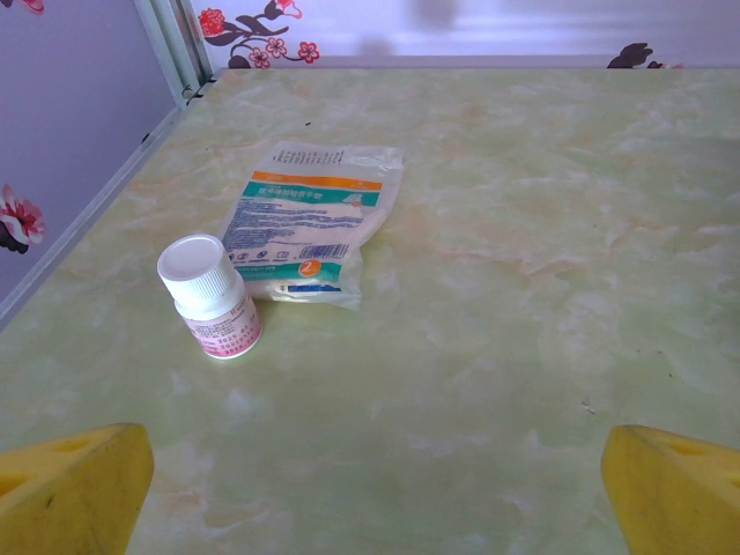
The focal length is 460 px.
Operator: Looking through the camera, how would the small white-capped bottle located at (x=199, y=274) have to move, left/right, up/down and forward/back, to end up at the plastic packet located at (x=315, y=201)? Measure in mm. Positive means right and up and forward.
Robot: [+30, +42, +95]
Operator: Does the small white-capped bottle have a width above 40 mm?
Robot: No.
